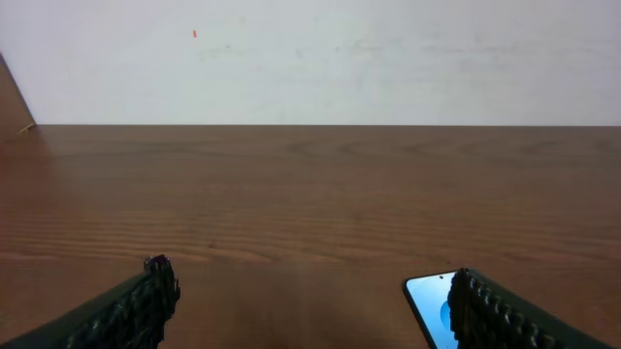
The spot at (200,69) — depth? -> Around 22.4 inches
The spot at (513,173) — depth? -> Around 18.3 inches
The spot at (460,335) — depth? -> Around 3.6 inches
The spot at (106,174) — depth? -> Around 18.3 inches
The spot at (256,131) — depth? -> Around 23.4 inches
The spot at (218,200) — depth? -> Around 16.1 inches
